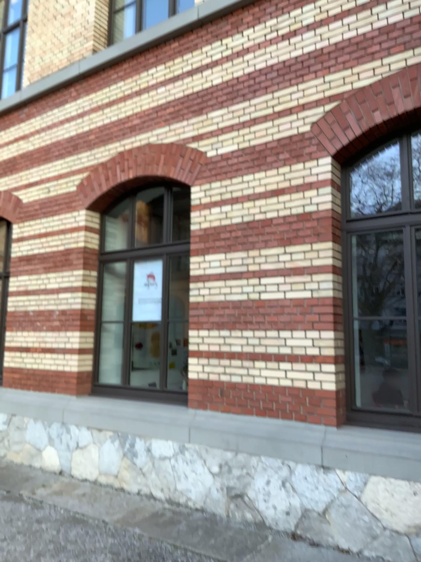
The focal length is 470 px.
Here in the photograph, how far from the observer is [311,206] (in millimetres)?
4234

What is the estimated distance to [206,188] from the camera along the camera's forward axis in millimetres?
4957

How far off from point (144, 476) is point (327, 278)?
280cm

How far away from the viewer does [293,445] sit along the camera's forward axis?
399 cm

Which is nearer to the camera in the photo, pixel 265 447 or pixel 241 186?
pixel 265 447

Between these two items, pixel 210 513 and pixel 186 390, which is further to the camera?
pixel 186 390

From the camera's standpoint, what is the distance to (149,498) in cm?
449

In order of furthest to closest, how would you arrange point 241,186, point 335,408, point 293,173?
point 241,186, point 293,173, point 335,408

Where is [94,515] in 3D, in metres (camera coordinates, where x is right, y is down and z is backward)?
(-1.01, 2.12, -4.12)

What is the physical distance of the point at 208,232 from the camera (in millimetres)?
4875

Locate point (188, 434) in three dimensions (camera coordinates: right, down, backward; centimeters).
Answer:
(-21, 156, -458)

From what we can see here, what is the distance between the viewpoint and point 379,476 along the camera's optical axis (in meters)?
3.59

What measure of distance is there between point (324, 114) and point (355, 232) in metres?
1.20

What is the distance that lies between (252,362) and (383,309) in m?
1.29

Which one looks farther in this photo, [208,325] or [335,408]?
[208,325]

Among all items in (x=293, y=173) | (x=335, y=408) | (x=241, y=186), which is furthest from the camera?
(x=241, y=186)

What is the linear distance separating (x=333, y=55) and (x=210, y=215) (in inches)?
74.2

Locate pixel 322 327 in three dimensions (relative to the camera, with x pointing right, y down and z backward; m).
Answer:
(0.98, 0.45, -4.07)

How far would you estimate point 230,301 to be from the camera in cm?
462

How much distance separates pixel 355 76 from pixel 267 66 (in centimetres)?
98

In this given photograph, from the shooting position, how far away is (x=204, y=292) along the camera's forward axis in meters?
4.82

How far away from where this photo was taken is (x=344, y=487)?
12.2ft

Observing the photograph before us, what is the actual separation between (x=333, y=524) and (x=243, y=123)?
12.2 ft
